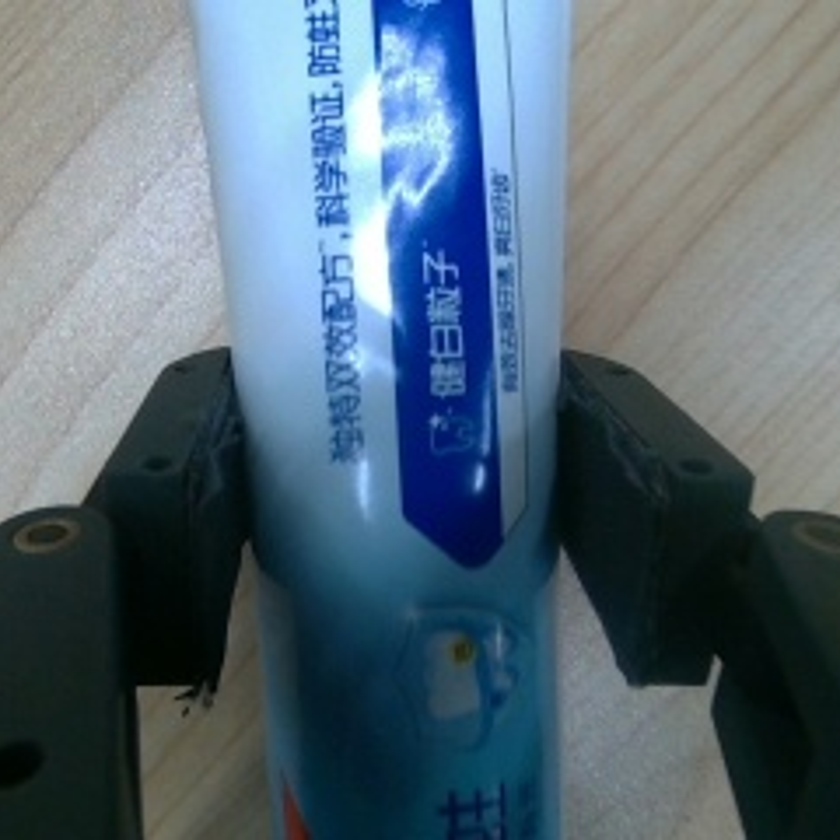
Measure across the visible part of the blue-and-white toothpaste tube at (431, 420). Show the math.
Actual size ≈ 3.4 cm
Endpoints: (246, 420), (554, 420)
Size in pixels = 554 - 246 = 308 px
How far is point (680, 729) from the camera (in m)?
0.118
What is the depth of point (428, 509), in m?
0.078
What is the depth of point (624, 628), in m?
0.077
